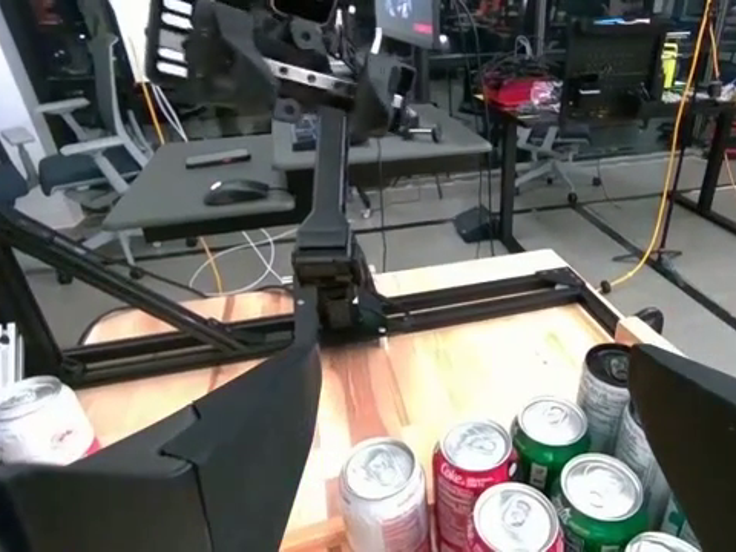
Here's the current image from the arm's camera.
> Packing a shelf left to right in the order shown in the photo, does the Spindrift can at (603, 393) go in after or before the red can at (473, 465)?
After.
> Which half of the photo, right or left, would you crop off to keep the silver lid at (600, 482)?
Left.
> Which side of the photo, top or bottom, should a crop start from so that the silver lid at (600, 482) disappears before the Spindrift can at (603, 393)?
Bottom.
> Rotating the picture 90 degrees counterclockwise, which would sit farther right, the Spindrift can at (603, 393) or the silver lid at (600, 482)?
The silver lid.
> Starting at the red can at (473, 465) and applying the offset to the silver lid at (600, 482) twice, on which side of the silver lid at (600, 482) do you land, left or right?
Right.
